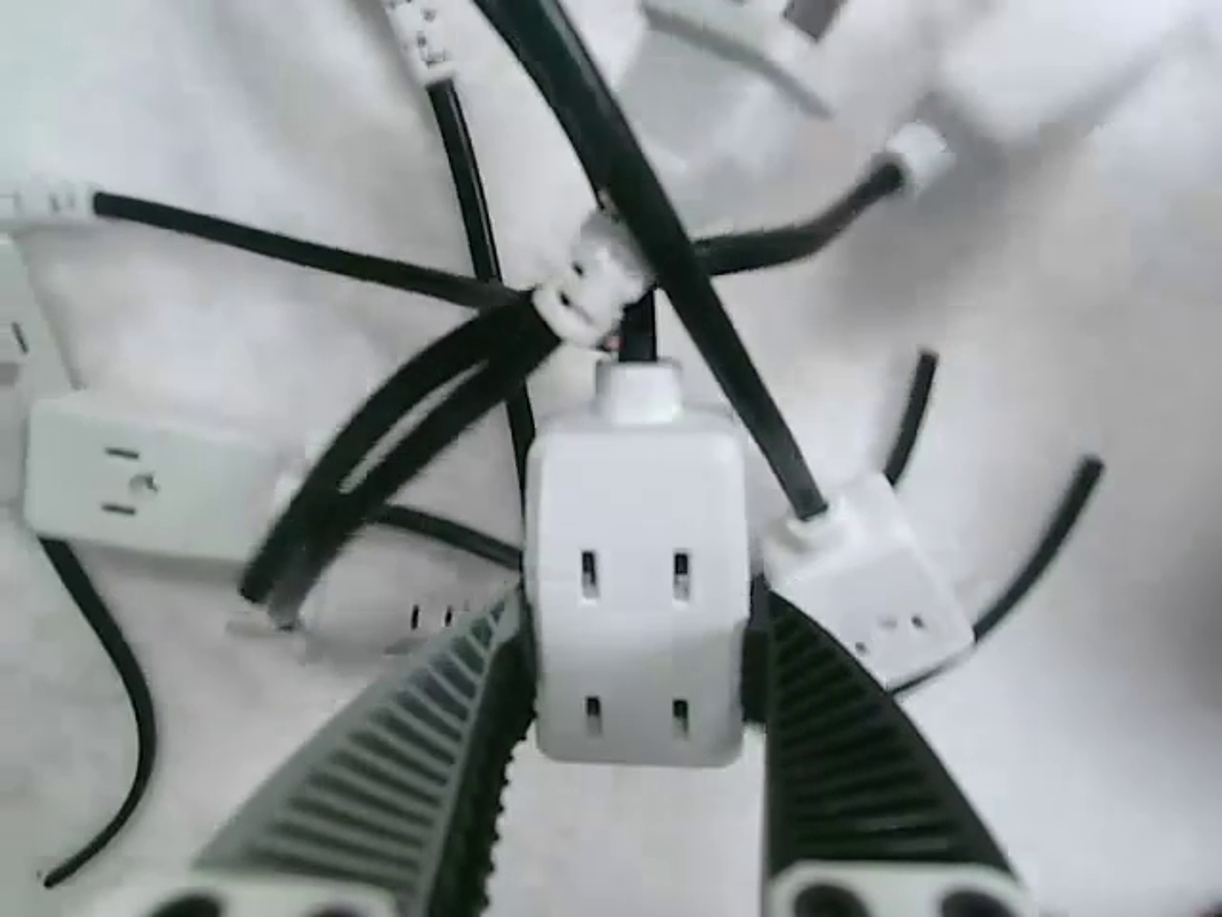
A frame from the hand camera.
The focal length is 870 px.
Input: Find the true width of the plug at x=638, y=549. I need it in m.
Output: 0.030 metres
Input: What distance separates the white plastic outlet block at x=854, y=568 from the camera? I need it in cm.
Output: 17.7 centimetres
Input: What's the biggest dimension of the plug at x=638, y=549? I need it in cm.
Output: 5.4 centimetres
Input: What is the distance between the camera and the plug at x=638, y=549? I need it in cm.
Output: 11.6 centimetres
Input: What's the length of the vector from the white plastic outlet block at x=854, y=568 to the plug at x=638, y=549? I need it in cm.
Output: 7.8 centimetres
